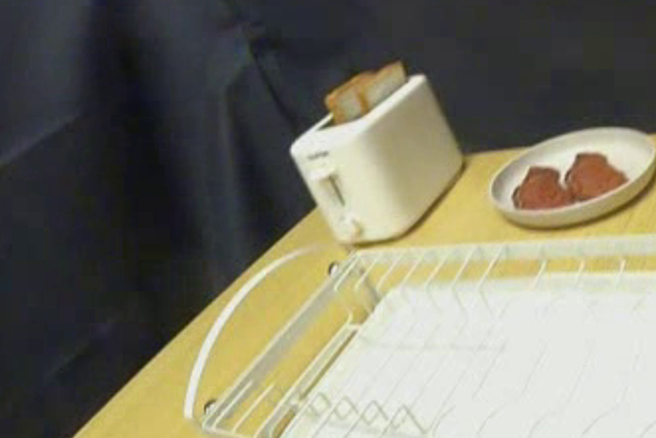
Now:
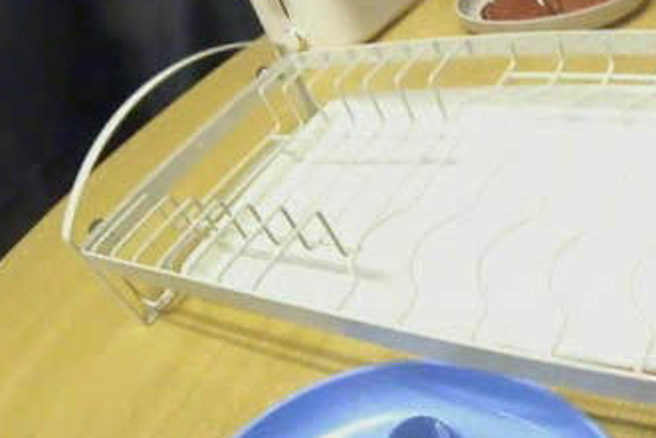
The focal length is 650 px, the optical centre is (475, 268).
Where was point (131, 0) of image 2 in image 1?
[187, 167]
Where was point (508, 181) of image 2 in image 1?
[546, 359]
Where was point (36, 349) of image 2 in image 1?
out of view
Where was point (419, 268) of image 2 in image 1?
[481, 434]
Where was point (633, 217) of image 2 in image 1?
[644, 386]
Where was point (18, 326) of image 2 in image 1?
out of view
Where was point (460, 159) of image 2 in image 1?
[506, 340]
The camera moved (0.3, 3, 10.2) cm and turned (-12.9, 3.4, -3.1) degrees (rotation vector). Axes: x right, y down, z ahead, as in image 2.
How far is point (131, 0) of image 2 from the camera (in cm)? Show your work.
Same point in image 1: (187, 167)
Lens distortion: too large to triangulate
Estimated depth ≈ 89.4 cm
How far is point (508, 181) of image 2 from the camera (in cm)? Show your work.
Same point in image 1: (546, 359)
Lens distortion: too large to triangulate
Estimated depth ≈ 37.7 cm
